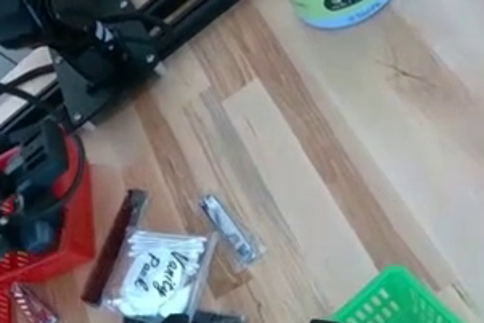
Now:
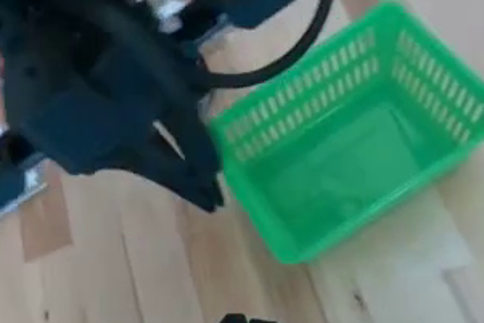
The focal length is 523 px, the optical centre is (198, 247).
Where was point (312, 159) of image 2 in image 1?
out of view
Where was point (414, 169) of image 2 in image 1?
out of view
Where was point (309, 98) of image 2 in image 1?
out of view
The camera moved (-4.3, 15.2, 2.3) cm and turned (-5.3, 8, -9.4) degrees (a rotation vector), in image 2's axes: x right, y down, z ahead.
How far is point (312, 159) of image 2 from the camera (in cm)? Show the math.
Match in image 1: out of view, so can't triangulate
Estimated depth ≈ 37.4 cm
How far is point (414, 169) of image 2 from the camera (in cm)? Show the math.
Match in image 1: out of view, so can't triangulate
Estimated depth ≈ 34.8 cm
